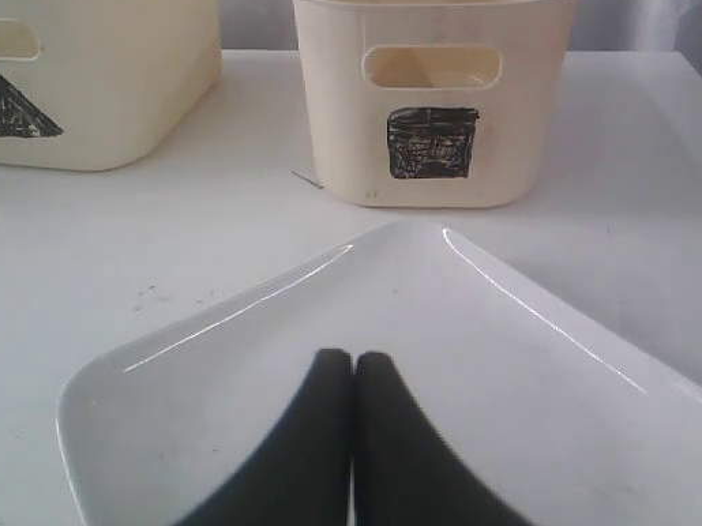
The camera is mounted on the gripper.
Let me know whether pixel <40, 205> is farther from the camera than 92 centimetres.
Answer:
Nope.
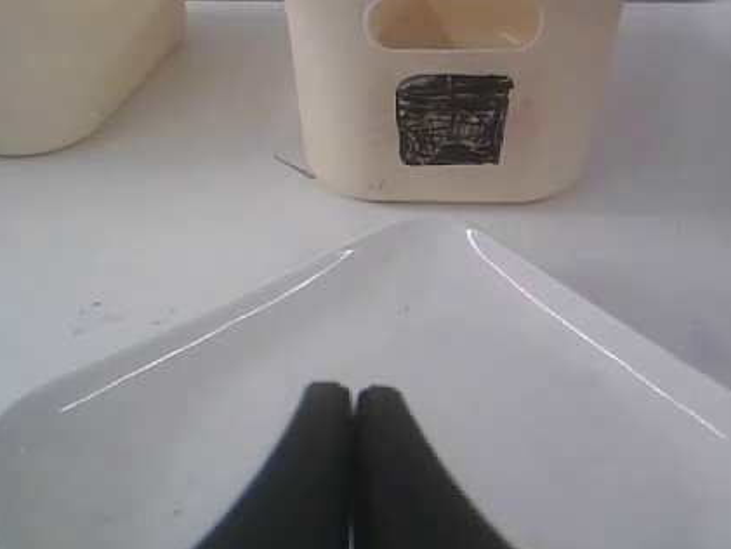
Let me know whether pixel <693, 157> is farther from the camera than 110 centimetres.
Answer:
Nope.
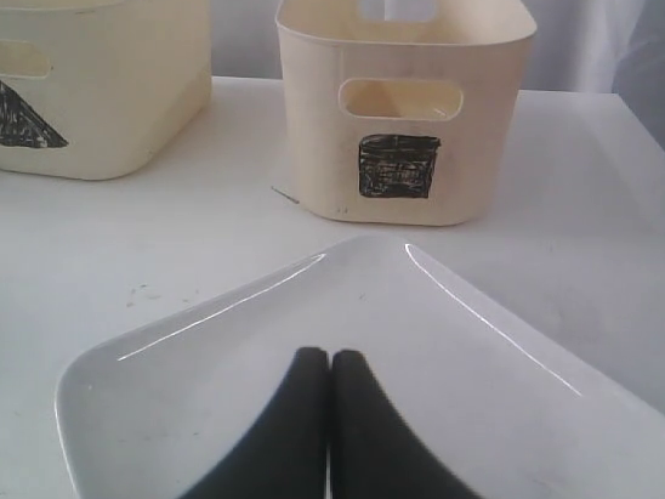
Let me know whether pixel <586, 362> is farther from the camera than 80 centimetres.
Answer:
Nope.
